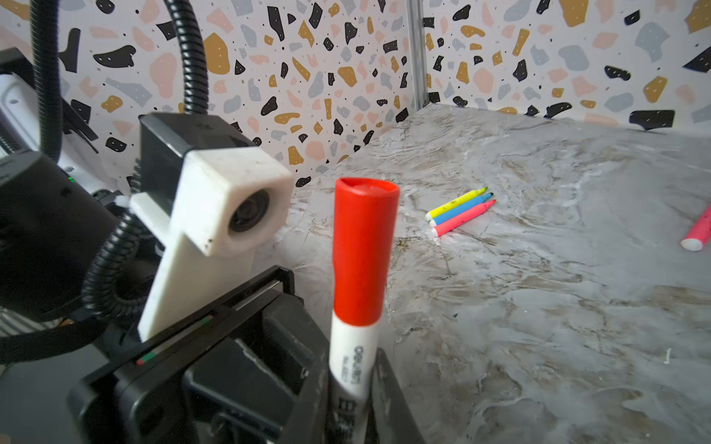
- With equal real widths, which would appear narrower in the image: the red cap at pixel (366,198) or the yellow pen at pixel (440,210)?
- the yellow pen
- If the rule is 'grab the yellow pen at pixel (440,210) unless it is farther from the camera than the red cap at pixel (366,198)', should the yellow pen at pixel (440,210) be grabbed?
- no
